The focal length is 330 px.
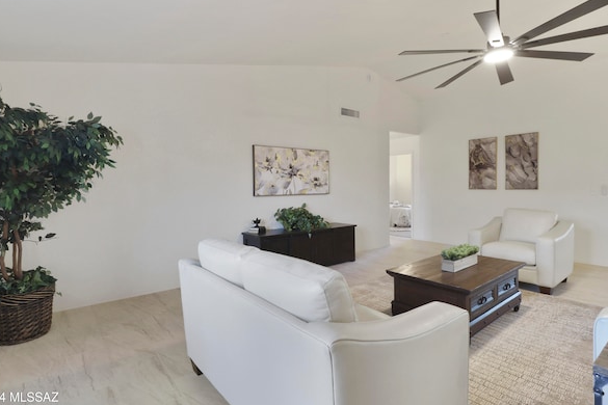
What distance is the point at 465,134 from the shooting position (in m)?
6.08

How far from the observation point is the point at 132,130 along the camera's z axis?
11.9ft

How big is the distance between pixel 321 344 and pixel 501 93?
5.98 metres

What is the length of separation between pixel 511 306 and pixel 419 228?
156 inches

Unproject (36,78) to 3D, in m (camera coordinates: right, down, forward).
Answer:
(-2.58, -1.20, 3.12)

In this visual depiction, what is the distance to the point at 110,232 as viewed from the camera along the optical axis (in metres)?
3.58

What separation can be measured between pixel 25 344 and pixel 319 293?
9.38ft

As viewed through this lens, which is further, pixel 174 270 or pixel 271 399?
pixel 174 270

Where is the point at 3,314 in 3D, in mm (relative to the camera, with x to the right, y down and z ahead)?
(-2396, 890, 2618)

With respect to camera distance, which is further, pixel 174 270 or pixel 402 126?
pixel 402 126

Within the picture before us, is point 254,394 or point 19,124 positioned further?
point 19,124

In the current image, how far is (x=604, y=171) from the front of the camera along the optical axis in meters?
4.67

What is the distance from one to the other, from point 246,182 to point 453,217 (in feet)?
13.6

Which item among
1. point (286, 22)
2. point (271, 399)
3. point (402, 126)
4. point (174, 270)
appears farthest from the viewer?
point (402, 126)

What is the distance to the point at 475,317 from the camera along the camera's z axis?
102 inches

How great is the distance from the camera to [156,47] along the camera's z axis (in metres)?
3.18

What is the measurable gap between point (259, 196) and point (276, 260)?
3.19 metres

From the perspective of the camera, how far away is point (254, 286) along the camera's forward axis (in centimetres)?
158

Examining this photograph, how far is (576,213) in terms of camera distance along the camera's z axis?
495cm

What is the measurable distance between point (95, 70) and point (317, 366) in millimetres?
3740

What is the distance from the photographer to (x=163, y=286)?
156 inches

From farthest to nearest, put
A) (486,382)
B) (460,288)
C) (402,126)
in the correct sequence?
(402,126) > (460,288) > (486,382)

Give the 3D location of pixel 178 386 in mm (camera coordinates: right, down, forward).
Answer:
(-795, 1164, 2096)
